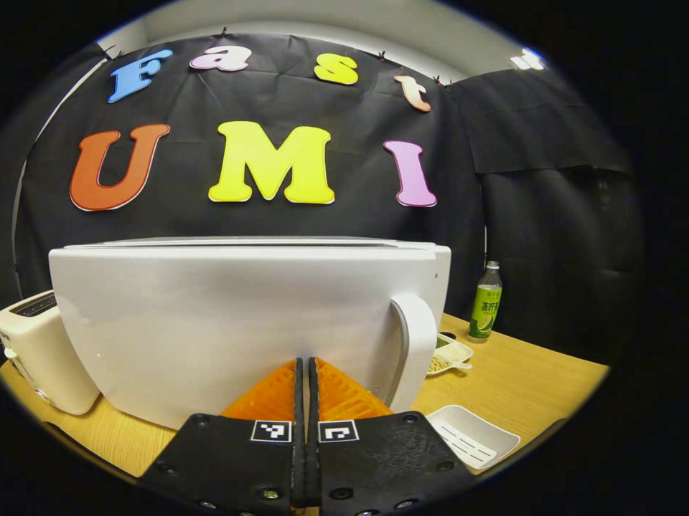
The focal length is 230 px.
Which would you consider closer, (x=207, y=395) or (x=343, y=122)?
(x=207, y=395)

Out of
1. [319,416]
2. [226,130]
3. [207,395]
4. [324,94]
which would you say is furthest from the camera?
[324,94]

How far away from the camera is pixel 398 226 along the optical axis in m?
0.72

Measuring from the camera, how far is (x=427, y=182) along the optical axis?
30.73 inches

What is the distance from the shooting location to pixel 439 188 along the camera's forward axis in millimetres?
810

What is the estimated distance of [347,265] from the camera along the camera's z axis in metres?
0.14

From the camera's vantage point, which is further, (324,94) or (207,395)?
(324,94)

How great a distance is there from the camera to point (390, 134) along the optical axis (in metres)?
0.72

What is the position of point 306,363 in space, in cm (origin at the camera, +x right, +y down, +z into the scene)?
(-2.4, 8.2, 14.0)

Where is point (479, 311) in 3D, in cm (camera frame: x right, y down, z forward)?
(31.4, 13.3, 44.6)

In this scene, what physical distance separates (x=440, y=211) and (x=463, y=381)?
690 millimetres

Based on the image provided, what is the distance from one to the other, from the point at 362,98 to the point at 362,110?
78 millimetres

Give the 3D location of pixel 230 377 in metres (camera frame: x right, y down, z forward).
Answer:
(-0.076, 0.096, 0.126)

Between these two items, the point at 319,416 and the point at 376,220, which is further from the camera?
the point at 376,220

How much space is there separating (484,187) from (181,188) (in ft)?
3.87

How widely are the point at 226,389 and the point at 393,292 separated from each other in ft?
0.48

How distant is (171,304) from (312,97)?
0.79 metres

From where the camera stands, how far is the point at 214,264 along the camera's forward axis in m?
0.12

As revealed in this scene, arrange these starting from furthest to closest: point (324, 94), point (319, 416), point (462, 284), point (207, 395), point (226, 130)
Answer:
point (462, 284) → point (324, 94) → point (226, 130) → point (207, 395) → point (319, 416)

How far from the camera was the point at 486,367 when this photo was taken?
334mm

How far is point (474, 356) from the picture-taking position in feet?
1.26

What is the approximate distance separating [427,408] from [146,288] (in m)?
0.36

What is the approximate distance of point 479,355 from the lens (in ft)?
1.27
